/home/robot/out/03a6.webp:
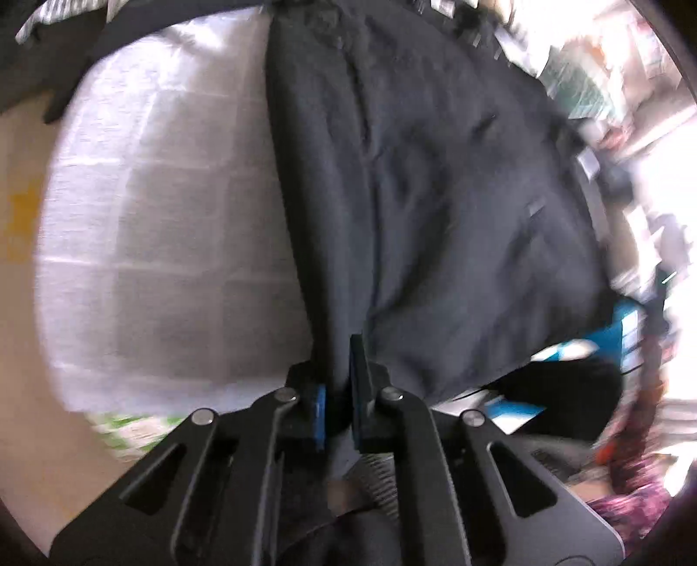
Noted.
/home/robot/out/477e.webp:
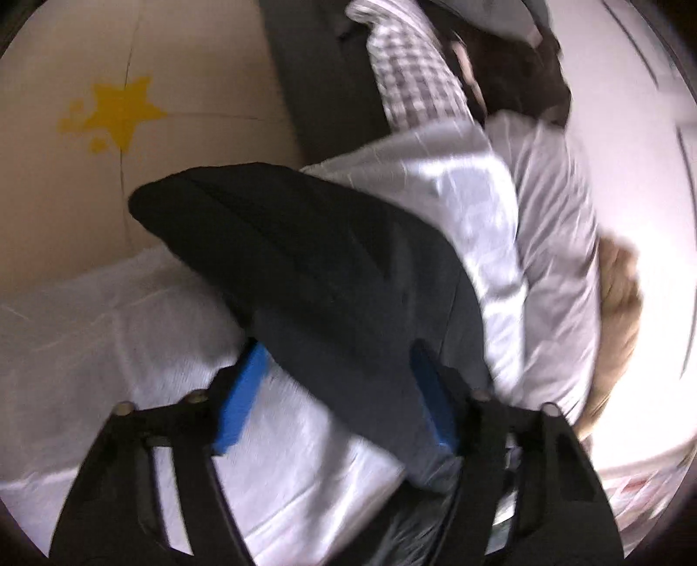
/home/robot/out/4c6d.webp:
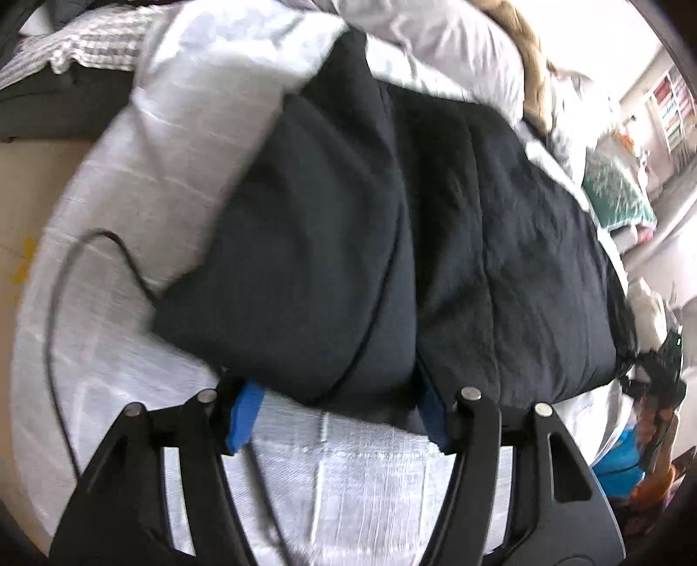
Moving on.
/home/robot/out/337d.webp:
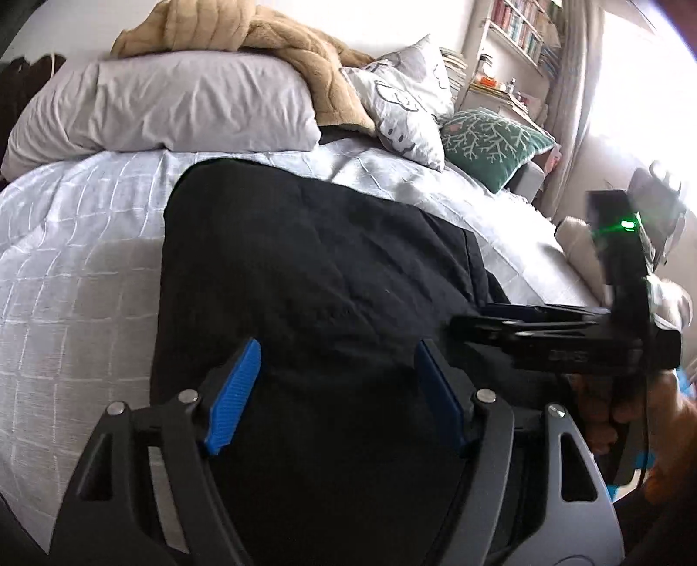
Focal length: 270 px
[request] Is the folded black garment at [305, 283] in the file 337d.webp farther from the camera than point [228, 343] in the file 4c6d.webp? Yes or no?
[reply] yes
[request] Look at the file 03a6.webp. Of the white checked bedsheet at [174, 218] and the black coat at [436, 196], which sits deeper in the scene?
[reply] the black coat
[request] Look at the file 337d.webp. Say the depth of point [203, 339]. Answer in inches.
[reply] 4.2 inches
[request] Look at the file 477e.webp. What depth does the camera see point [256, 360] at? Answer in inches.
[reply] 4.0 inches
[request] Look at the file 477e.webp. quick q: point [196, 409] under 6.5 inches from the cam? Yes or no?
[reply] yes
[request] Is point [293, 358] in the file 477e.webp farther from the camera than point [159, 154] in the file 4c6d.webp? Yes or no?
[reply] no
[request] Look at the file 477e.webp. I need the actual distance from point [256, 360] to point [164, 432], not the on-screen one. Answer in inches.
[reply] 2.0 inches
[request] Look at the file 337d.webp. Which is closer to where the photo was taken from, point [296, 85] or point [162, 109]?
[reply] point [162, 109]
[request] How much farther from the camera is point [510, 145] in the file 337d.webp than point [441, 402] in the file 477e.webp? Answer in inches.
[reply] 21.5 inches
